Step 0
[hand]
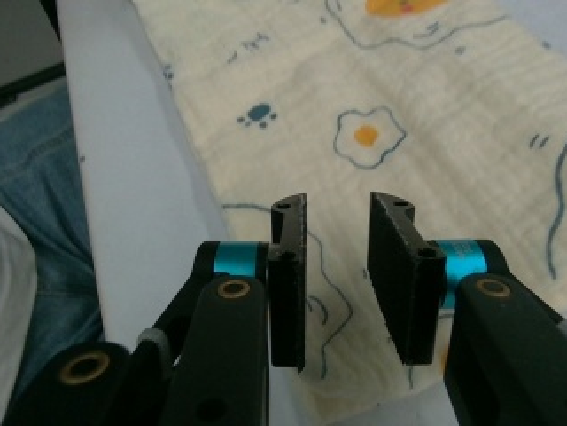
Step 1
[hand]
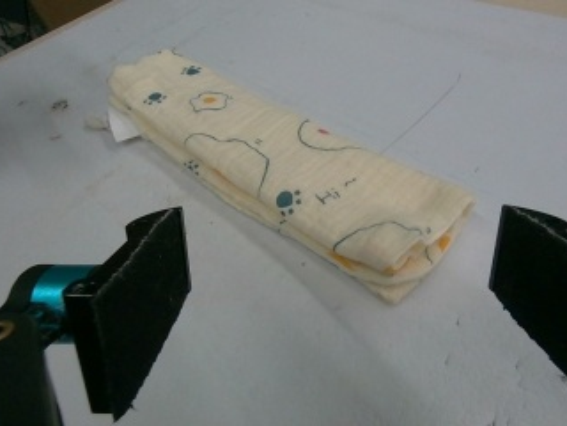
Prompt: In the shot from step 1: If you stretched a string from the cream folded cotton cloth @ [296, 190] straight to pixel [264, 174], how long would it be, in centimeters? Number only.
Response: 2.4

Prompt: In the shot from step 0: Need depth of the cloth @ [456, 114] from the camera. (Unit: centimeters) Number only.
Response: 14.8

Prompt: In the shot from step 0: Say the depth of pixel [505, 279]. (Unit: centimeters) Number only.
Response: 6.7

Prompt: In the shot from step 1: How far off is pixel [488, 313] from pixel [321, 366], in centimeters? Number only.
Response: 8.1

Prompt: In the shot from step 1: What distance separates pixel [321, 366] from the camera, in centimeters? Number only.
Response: 17.5

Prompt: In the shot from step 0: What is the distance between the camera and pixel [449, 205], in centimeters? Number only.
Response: 13.1

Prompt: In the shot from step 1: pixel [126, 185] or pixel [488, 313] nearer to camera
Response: pixel [488, 313]

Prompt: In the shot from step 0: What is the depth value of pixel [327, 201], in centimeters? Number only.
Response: 14.3

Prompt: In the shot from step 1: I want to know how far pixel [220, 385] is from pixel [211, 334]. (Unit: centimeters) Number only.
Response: 2.6

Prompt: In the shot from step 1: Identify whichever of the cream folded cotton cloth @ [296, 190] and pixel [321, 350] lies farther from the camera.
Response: cream folded cotton cloth @ [296, 190]

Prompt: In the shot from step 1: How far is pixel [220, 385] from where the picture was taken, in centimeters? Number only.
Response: 17.9

